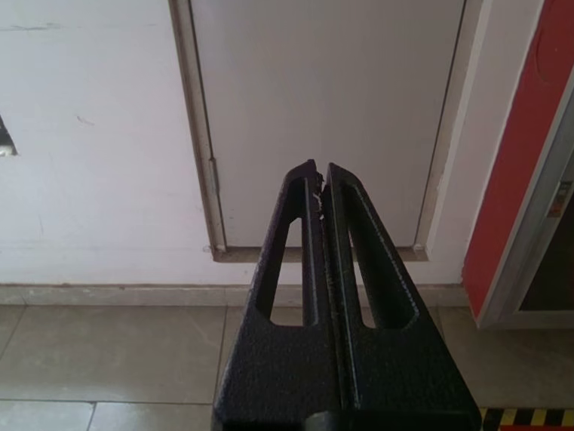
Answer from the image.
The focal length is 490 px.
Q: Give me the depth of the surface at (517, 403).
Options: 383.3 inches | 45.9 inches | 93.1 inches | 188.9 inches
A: 45.9 inches
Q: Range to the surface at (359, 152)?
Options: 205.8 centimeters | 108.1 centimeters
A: 108.1 centimeters
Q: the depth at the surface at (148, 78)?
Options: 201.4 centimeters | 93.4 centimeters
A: 93.4 centimeters
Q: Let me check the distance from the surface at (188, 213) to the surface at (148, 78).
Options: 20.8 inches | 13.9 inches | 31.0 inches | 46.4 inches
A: 13.9 inches
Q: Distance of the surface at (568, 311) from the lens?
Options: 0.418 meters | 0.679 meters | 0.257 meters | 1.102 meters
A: 1.102 meters
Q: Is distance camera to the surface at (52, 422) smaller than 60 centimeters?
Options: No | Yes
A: No
